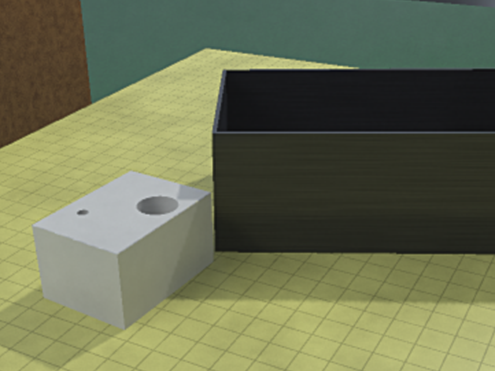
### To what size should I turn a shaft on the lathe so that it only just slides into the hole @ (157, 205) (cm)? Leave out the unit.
3

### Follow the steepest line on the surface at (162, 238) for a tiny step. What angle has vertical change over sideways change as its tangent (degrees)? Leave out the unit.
90

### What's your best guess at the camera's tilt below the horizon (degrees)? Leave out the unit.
25

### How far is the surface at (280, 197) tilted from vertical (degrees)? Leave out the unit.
0

